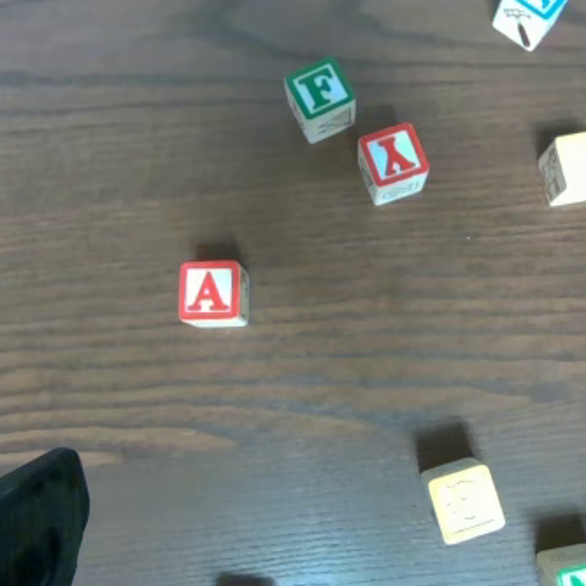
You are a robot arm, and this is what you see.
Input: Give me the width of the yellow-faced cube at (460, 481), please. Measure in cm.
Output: That'd be about 3.1 cm.
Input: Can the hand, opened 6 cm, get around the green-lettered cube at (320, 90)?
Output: Yes.
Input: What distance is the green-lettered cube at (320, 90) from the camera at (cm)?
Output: Roughly 31.1 cm.
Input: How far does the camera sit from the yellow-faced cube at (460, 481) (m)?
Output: Approximately 0.272 m.
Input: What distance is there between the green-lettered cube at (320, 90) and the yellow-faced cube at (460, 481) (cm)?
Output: It comes to 21.6 cm.
